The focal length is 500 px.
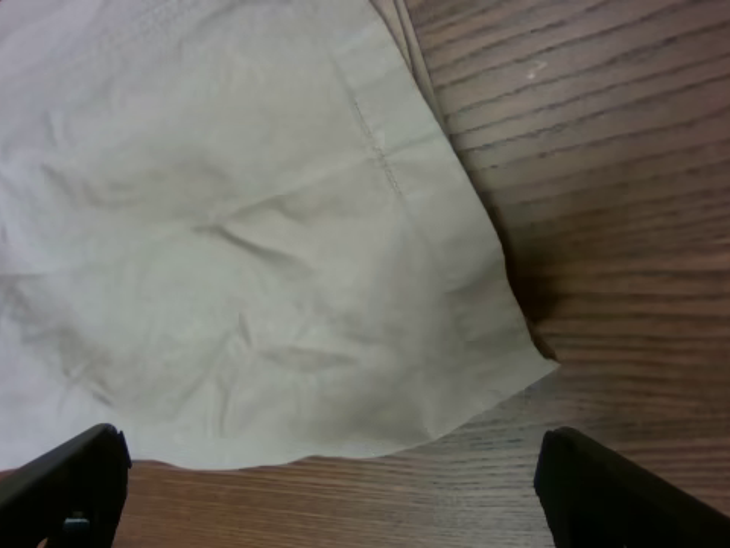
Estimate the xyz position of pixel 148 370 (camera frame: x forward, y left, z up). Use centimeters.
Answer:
(28.8, 13.0, -5.8)

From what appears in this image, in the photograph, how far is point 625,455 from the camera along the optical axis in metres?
0.223

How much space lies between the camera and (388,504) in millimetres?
264

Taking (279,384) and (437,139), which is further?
(279,384)

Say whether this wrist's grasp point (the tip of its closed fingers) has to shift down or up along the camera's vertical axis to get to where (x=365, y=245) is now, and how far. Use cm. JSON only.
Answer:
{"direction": "up", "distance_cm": 4.8}

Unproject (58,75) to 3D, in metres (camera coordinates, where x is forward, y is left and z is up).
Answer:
(0.276, 0.180, 0.117)

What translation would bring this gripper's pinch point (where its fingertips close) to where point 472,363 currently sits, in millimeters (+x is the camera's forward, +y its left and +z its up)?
(138, -56, -7)

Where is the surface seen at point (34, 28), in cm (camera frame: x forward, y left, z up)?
(27.5, 19.5, 14.5)

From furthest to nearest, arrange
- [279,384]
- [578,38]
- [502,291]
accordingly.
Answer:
1. [279,384]
2. [502,291]
3. [578,38]

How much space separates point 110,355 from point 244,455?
0.106 m

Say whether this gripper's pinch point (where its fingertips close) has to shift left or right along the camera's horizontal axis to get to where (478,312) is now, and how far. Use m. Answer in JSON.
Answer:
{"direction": "right", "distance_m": 0.058}

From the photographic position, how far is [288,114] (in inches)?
9.39

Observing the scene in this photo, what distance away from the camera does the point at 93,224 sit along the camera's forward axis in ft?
0.952

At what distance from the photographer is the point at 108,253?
29.1 centimetres

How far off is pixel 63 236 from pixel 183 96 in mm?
127

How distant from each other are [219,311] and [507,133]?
0.572 ft

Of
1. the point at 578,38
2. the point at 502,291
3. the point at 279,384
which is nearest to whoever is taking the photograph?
the point at 578,38

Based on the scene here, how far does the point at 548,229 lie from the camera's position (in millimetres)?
214

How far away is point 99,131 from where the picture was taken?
275mm

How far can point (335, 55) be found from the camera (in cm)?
22.6

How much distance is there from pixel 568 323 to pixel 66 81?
0.985 feet

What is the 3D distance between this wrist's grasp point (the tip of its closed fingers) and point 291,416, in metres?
0.180

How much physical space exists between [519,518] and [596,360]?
87mm

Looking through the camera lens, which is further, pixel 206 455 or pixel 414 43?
pixel 206 455

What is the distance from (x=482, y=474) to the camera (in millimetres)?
242

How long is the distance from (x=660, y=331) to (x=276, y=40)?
21.4 centimetres

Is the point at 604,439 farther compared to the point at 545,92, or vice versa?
the point at 604,439
